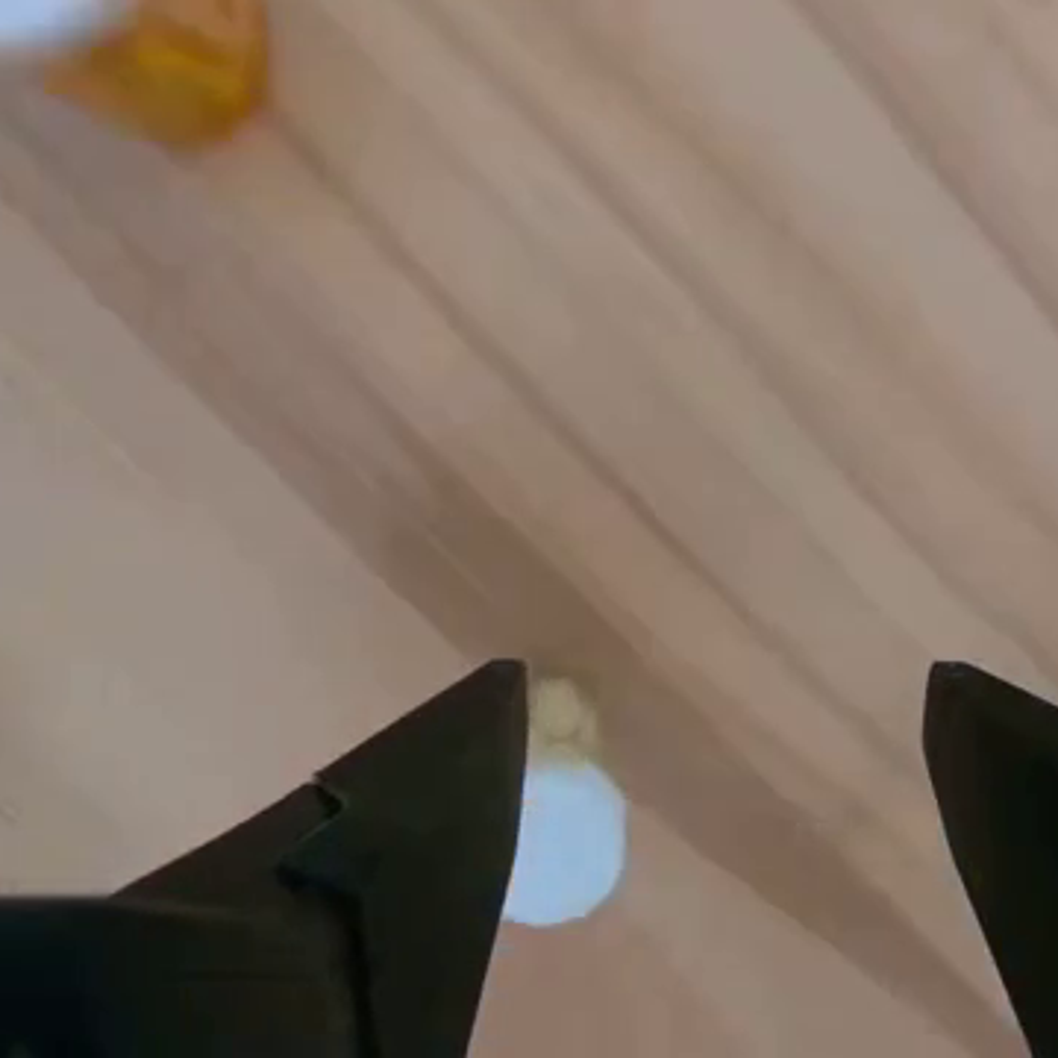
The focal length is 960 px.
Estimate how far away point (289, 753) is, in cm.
21.0
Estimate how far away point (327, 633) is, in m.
0.21
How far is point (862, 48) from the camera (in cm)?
19.8
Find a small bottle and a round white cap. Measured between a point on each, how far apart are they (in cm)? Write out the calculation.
Small bottle: pixel (157, 60), depth ≈ 15.5 cm
Round white cap: pixel (574, 821), depth ≈ 15.2 cm
Offset in the image plane ≈ 14.2 cm
Depth offset = 15.5 - 15.2 = 0.3 cm
Total distance = √(offset in the image plane² + depth offset²) = √(14.2² + 0.3²) = 14.2 cm
